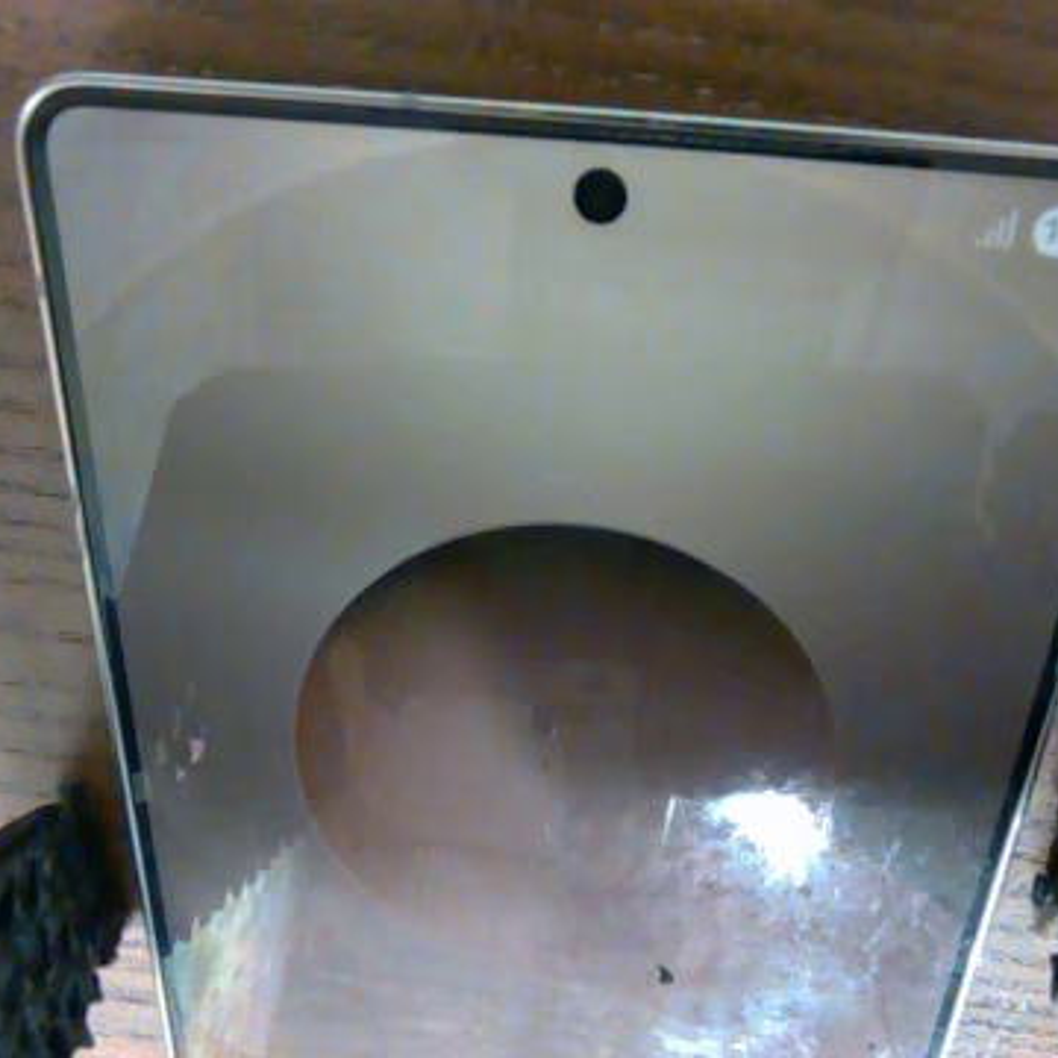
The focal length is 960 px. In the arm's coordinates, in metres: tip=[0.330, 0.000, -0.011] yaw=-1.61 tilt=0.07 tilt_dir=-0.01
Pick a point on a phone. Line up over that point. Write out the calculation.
Phone: pixel (603, 412)
Going straight down, the gripper lands at: (597, 868)
Offset right in the image ≈ 0.000 m
Offset up in the image ≈ 0.049 m
Image right, in the arm's axes = (cos(yaw), sin(yaw)) = (cos(-1.61), sin(-1.61)) = (-0.039, -0.999)
Image up, in the arm's axes = (-sin(yaw), cos(yaw)) = (0.999, -0.039)
Move = offset right * image right + offset up * image up = 0.000 * (-0.039, -0.999) + 0.049 * (0.999, -0.039) = (0.049, -0.002) m
Target = tip + move = (0.330, 0.000) + (0.049, -0.002) = (0.379, -0.002) m
Length of the move = sqrt(0.049^2 + (-0.002)^2) = 0.049 m
Lined up before the move (within 0.02 m)? 0.049 >= 0.02, so no
